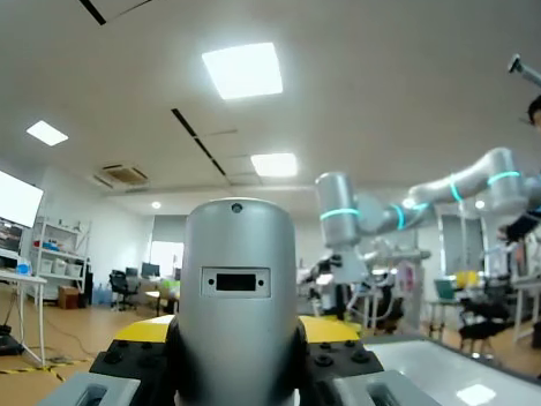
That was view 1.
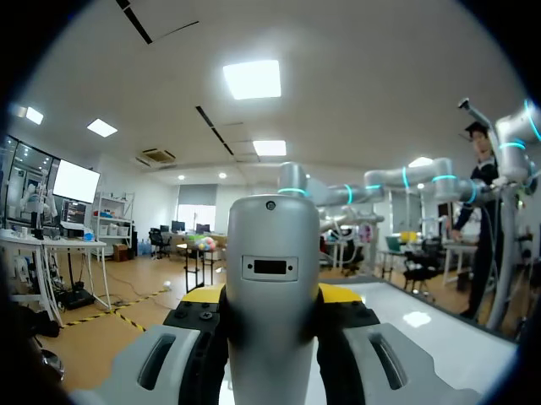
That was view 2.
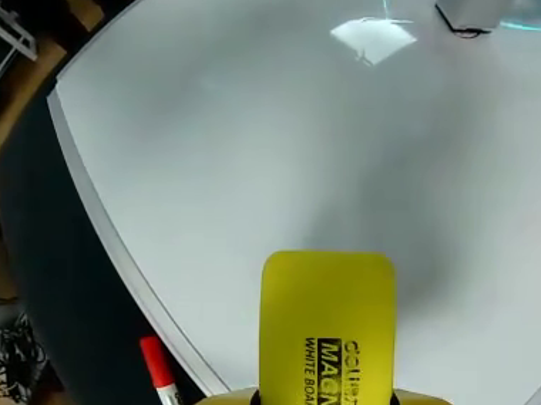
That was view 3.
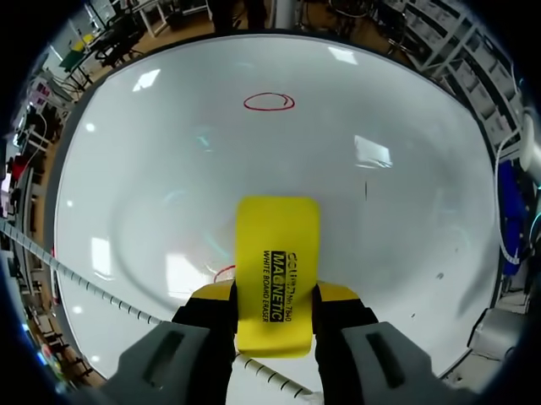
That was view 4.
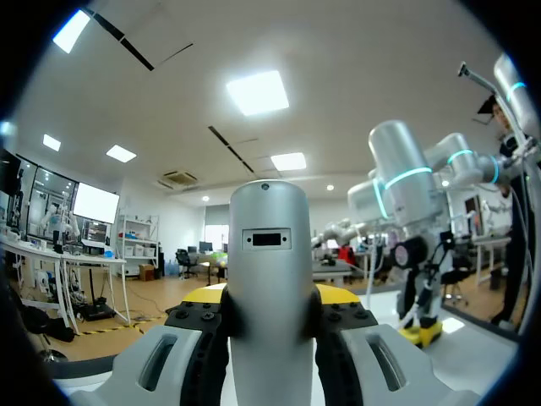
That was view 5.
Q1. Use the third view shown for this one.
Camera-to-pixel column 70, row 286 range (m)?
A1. Approximately 0.22 meters.

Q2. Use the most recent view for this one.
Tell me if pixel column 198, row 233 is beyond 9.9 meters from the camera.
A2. Nope

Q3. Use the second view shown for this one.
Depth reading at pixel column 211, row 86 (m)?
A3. Roughly 1.72 meters from the viewpoint.

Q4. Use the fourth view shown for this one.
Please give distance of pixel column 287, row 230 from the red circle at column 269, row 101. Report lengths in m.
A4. The distance is about 0.12 meters.

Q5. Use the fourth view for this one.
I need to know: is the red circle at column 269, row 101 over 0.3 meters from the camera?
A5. Nope

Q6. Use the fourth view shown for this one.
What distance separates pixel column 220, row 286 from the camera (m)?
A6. Around 0.09 meters.

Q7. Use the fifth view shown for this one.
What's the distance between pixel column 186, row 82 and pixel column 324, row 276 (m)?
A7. Roughly 2.50 meters.

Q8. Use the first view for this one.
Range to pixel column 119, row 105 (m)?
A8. I'd estimate 2.19 meters.

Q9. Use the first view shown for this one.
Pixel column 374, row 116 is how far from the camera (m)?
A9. 2.45 meters, roughly.

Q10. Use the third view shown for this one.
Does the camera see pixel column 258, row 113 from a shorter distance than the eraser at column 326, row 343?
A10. Nope

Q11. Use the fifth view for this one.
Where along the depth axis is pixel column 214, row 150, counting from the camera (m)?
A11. 2.99 meters, roughly.

